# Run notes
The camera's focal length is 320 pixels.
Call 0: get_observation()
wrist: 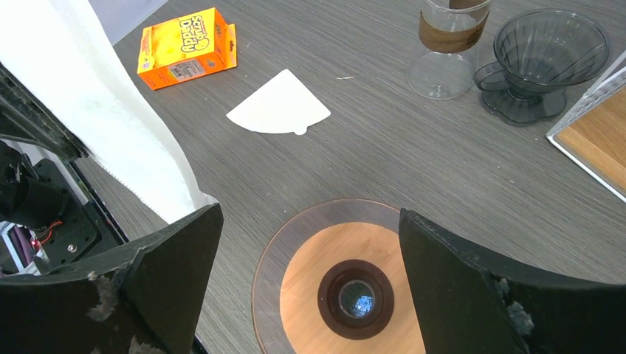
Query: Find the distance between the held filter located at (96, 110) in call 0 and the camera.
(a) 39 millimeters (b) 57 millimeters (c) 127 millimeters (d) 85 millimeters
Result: (c)
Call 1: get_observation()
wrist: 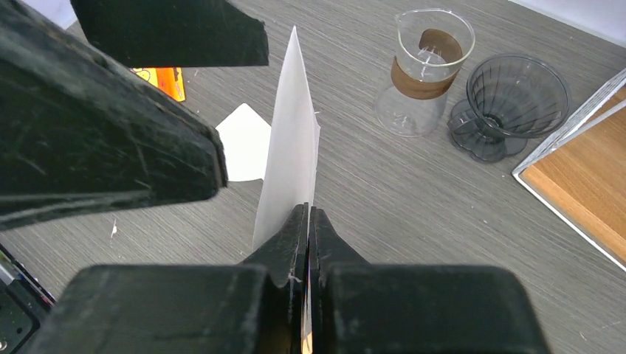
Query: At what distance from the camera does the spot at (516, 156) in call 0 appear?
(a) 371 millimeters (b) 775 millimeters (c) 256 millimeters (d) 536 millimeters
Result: (a)
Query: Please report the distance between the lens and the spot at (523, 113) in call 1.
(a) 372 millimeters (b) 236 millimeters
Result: (a)
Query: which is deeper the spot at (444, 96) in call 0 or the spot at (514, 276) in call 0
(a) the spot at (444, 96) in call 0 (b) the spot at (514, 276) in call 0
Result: (a)
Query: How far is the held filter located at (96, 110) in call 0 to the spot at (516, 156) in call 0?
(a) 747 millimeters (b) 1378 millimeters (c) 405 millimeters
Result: (c)
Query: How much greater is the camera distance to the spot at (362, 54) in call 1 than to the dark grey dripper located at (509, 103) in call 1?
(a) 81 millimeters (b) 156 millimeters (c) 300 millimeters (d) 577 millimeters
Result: (a)
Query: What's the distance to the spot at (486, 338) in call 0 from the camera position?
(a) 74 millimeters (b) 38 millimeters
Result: (a)
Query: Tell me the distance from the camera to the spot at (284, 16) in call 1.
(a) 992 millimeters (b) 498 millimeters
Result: (b)
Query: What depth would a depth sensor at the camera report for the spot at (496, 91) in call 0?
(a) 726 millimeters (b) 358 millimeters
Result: (b)
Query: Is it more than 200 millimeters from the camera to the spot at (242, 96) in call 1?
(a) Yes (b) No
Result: (a)
